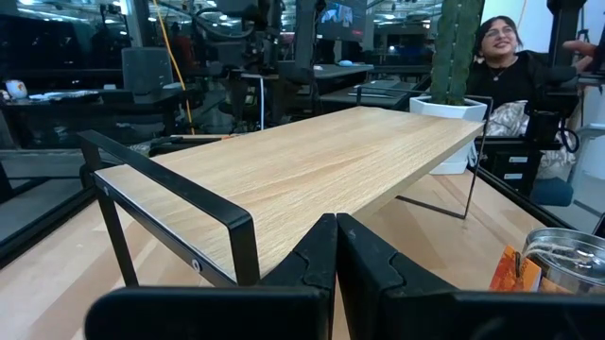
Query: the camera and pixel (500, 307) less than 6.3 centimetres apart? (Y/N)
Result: Y.
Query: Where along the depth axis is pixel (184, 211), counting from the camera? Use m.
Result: 0.171 metres.
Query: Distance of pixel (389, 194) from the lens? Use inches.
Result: 8.3 inches.
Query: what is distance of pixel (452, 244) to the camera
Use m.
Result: 0.402 metres.
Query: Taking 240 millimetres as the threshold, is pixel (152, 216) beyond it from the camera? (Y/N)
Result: N.
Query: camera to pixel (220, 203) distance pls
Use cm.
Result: 12.9 centimetres.
